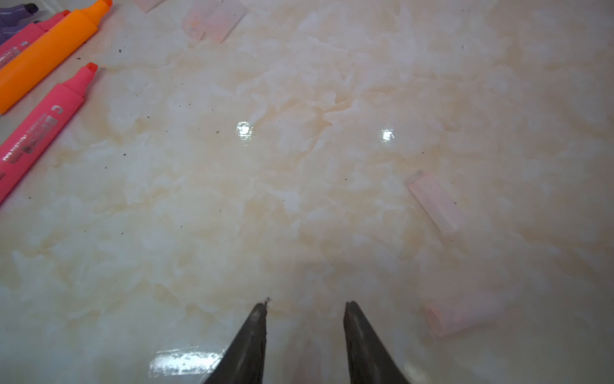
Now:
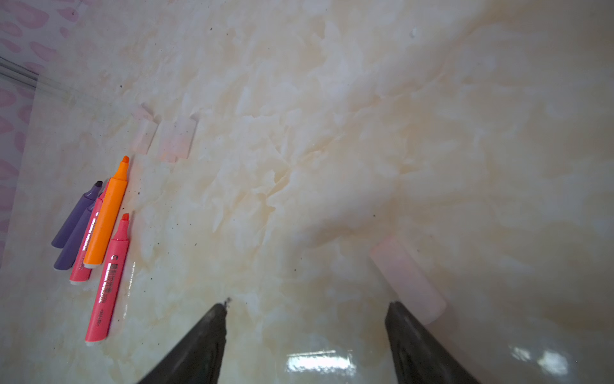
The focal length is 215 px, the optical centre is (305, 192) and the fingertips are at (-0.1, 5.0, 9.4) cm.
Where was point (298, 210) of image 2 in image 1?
[356, 131]
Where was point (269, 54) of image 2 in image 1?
[345, 0]
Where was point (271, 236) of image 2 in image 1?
[323, 145]
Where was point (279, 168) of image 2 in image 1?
[341, 93]
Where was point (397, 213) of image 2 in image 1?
[439, 155]
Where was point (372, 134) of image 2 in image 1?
[428, 97]
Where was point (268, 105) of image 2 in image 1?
[337, 38]
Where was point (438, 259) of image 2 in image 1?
[463, 191]
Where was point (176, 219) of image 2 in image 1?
[187, 98]
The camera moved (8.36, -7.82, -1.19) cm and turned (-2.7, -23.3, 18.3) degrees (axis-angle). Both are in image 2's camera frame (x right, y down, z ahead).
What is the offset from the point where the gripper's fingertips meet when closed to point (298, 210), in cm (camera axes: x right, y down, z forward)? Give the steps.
Match in image 1: (356, 131)
Lens distortion: small
With the camera's turn undone = (356, 131) rotated by (2.7, 23.3, -18.3) degrees = (434, 76)
Disparity in x = 434 - 298 = 136 px
Pixels from centre = 434 - 305 = 129 px
Depth = (focal length × move right - pixels from centre × move ahead) / disparity = (215 × 8.36 - 129 × (-1.19)) / 136 = (1797.4 - (-153.51)) / 136 = 1950.91 / 136 = 14.3 cm
Right of the camera = (x - centre x) × depth / focal length = (298 - 305) × 14.3 / 215 = -0.5 cm
Down from the camera = (y - centre y) × depth / focal length = (210 - 192) × 14.3 / 215 = 1.2 cm
Offset = (right, down, depth) - fingertips = (-0.5, 1.2, 14.3) - (-0.1, 5.0, 9.4) = (-0.4, -3.8, 4.9) cm
Between the fingers? no
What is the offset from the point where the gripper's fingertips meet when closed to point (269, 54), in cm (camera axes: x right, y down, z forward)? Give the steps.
Match in image 1: (345, 0)
Lens distortion: small
With the camera's turn undone = (345, 0) rotated by (2.7, 23.3, -18.3) degrees = (370, -61)
Disparity in y = -61 - 54 = -115 px
Pixels from centre = -61 - 192 = -253 px
Depth = (focal length × move down - pixels from centre × move ahead) / disparity = (215 × (-7.82) - (-253) × (-1.19)) / (-115) = (-1681.3 - 301.07) / (-115) = -1982.37 / (-115) = 17.2 cm
Right of the camera ≈ -2.9 cm
Down from the camera ≈ -10.4 cm
Offset = (right, down, depth) - fingertips = (-2.9, -10.4, 17.2) - (-0.1, 5.0, 9.4) = (-2.8, -15.4, 7.8) cm
Between the fingers? no
